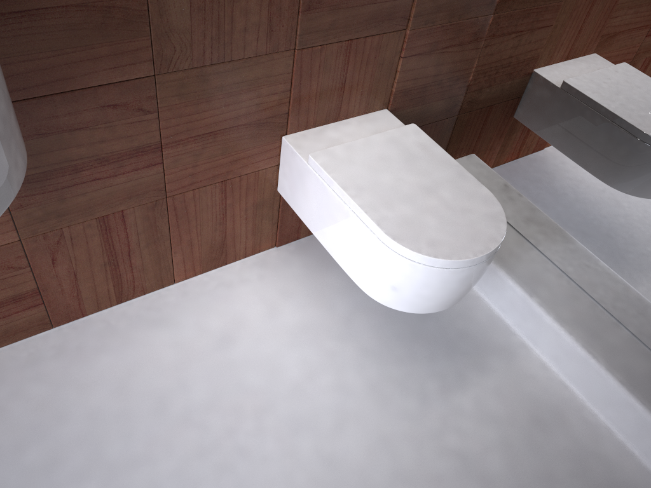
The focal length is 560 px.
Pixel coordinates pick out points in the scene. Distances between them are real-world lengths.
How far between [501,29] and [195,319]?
1.11m

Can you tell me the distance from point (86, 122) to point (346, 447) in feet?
2.90

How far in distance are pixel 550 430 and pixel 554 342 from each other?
23 cm

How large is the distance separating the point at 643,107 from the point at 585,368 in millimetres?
643

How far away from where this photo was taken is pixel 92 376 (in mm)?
1327

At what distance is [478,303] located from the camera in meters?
1.64

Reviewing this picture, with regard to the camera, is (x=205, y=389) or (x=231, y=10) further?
(x=205, y=389)

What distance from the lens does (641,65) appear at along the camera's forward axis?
1.23 m

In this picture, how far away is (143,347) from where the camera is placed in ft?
4.58

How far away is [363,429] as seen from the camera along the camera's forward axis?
1323 mm

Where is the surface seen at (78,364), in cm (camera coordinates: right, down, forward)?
(-59, 29, 134)

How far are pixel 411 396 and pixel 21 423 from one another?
0.89 m

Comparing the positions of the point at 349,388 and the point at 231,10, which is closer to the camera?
the point at 231,10

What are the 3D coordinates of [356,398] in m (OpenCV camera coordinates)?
(0.08, 0.38, 1.38)

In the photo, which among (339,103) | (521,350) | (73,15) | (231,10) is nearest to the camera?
(73,15)

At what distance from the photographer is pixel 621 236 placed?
140 centimetres

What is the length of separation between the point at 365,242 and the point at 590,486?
0.77 metres

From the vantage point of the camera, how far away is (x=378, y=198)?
1.23 meters

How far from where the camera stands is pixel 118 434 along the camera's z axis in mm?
1240

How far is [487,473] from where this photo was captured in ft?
4.23

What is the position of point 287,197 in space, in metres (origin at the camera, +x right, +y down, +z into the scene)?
(-0.10, -0.12, 1.47)

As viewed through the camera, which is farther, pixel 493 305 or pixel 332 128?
pixel 493 305

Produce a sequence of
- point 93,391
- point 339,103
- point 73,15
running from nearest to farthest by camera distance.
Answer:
point 73,15 → point 93,391 → point 339,103
